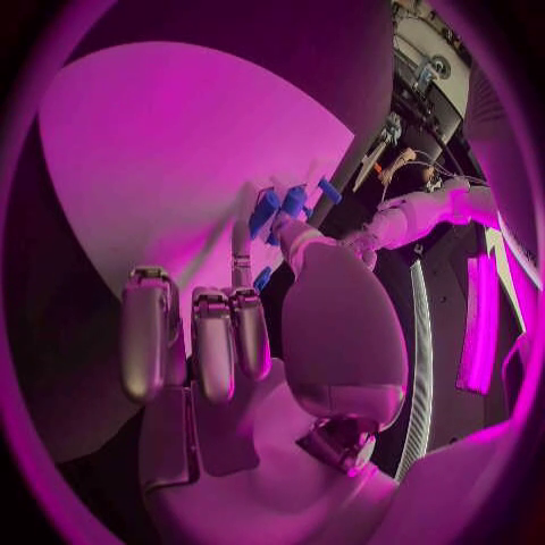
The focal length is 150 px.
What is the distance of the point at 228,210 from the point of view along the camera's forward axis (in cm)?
11.9

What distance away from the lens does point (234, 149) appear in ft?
0.272

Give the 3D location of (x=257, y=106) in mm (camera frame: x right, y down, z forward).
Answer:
(-7, -80, 72)

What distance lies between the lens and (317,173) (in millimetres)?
211

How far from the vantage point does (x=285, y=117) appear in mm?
93

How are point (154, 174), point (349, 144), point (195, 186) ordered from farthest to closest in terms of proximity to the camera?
point (349, 144), point (195, 186), point (154, 174)

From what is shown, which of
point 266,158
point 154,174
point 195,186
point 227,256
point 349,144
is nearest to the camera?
point 154,174

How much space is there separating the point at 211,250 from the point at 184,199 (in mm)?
60

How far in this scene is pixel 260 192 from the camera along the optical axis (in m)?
0.115

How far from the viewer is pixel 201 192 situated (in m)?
0.085

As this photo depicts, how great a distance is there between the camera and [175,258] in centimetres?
10.1

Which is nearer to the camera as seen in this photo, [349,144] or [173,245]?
[173,245]

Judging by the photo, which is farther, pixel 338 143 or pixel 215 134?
pixel 338 143

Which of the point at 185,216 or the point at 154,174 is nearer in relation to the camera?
the point at 154,174

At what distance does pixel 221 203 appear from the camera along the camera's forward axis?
107mm

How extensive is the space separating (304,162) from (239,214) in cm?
9.8

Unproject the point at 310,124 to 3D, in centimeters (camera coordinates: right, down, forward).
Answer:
(4.1, -11.5, 11.9)

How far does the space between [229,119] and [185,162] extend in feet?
0.101

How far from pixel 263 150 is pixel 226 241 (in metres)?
0.076

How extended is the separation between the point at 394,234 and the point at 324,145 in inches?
12.13

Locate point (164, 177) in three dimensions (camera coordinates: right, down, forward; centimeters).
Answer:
(-5.2, -3.7, 6.0)

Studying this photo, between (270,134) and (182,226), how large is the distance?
82mm

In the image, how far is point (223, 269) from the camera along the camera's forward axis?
179 mm
